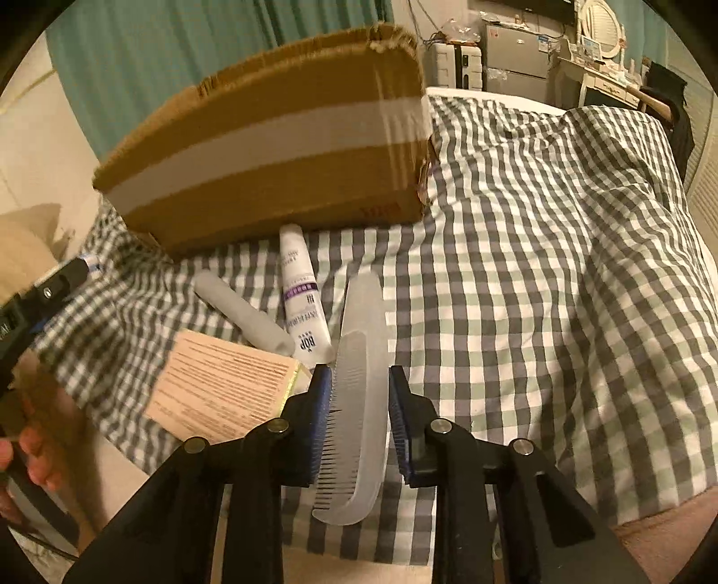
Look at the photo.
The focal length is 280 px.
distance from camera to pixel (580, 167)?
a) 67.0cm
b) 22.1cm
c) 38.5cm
b
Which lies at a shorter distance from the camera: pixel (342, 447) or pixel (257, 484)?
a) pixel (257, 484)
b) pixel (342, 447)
a
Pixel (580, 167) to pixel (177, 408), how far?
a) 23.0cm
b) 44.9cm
b
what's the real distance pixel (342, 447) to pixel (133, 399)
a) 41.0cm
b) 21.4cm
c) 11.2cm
b
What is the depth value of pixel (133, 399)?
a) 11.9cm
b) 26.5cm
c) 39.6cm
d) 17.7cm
d
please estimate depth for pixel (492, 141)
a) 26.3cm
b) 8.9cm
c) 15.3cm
a
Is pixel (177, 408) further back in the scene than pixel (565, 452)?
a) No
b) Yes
b
